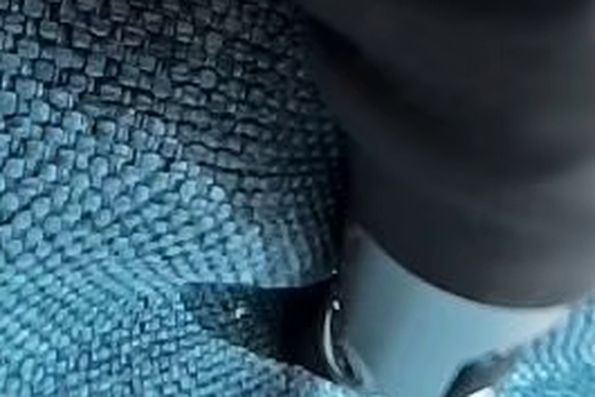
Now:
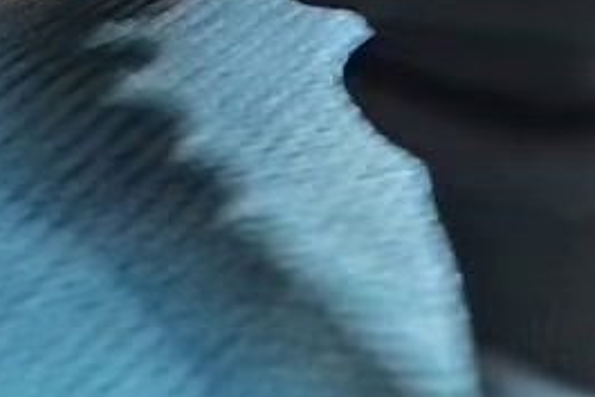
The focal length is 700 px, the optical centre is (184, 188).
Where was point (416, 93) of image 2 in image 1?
on the gripper
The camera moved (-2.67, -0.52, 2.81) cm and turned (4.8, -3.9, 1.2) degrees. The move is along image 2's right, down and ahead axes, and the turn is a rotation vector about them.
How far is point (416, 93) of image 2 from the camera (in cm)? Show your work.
In image 1: it moves with the camera, so can't triangulate
Depth ~ 6.2 cm
